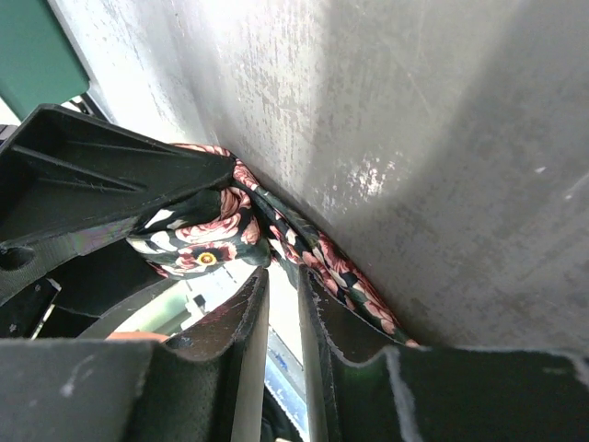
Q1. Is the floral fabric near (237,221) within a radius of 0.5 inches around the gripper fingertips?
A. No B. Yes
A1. A

